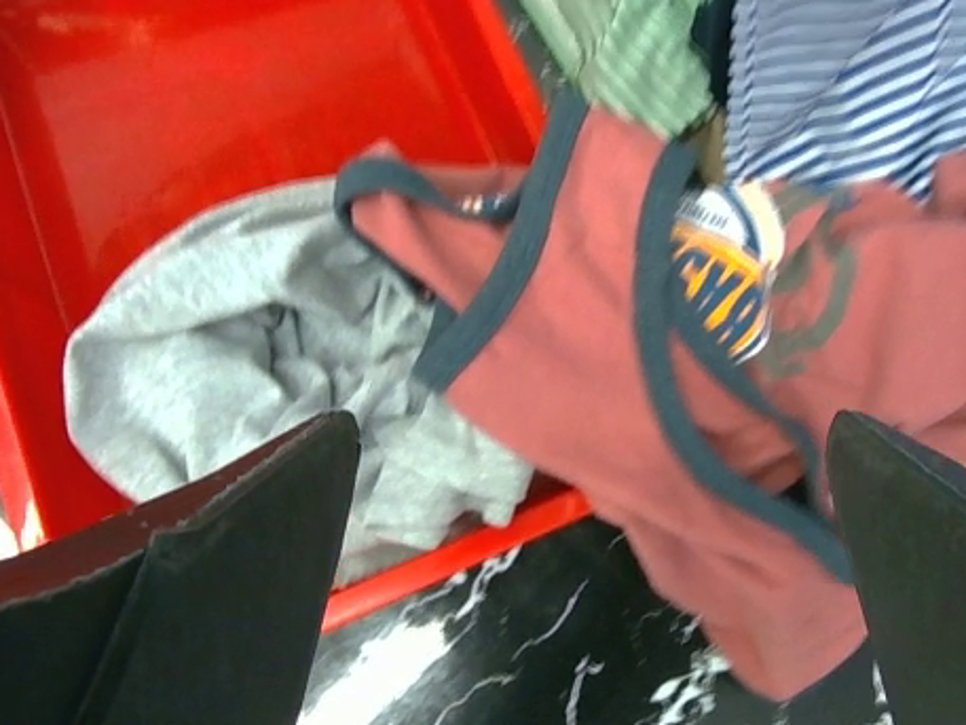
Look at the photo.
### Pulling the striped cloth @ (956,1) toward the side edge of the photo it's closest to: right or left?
Right

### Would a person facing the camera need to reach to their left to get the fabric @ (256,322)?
No

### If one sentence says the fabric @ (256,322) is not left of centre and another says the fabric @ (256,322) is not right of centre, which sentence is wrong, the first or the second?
The first

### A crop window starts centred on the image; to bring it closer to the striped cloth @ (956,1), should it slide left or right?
Right

